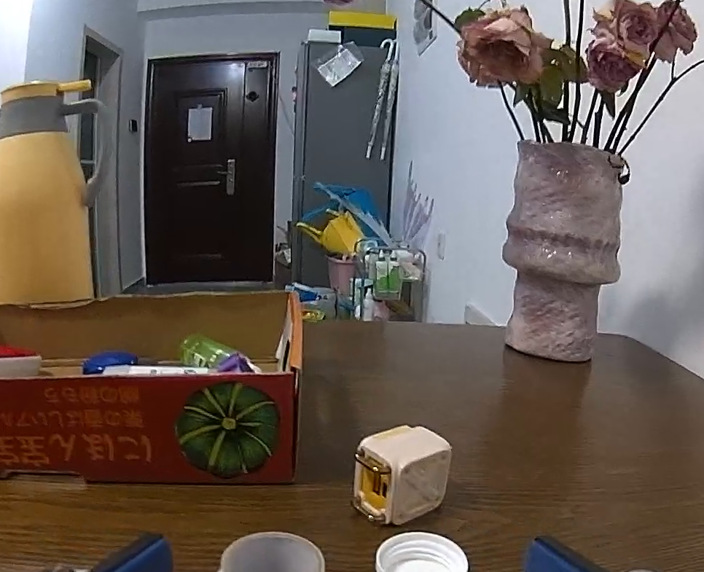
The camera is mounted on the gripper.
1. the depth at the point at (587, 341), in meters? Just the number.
0.574
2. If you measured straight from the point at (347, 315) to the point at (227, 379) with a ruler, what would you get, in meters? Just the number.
2.294
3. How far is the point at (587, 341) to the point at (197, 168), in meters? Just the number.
4.554
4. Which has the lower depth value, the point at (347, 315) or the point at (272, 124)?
point at (347, 315)
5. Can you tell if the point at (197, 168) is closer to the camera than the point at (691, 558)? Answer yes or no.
No.
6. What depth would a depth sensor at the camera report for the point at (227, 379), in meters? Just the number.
0.281
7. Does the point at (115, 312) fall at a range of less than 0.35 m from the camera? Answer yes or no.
No.
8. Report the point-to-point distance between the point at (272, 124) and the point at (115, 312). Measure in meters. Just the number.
4.455
